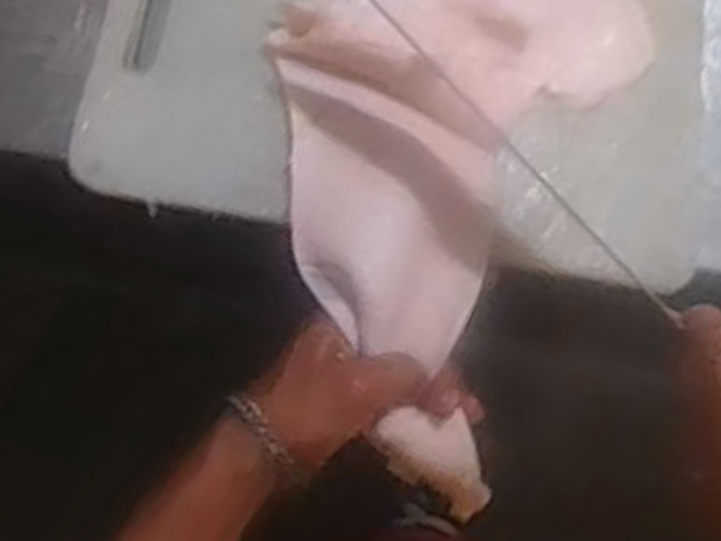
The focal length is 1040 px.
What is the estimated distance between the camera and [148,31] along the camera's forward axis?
0.579m

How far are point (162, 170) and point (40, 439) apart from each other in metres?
0.768

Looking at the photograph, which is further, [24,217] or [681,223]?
[24,217]

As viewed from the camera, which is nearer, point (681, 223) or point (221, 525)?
point (221, 525)

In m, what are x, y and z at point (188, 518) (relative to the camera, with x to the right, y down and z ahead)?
(-0.081, 0.114, 0.497)

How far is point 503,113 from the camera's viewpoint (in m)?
0.572

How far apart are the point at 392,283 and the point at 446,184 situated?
0.066 m

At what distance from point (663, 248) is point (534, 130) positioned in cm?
9.4

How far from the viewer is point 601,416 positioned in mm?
1300

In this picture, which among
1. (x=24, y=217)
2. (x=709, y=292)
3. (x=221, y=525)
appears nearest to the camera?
(x=221, y=525)

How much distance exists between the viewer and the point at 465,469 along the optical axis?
0.556 meters

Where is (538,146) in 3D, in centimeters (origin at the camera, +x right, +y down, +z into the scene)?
(9.8, -6.9, 57.5)

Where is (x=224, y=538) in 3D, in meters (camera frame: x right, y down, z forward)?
(-0.065, 0.126, 0.507)

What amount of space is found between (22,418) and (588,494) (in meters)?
0.677

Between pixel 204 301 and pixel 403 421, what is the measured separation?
718 mm

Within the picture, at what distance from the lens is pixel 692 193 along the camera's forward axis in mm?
587

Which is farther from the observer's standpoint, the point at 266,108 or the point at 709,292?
the point at 709,292

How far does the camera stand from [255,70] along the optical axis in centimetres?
57.1

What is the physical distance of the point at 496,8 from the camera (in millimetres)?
578

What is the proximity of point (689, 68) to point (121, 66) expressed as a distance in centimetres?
32.4

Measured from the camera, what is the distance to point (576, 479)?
1.301 meters

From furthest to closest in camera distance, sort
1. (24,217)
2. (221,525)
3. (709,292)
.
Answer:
1. (709,292)
2. (24,217)
3. (221,525)

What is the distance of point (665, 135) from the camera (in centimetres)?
58.9
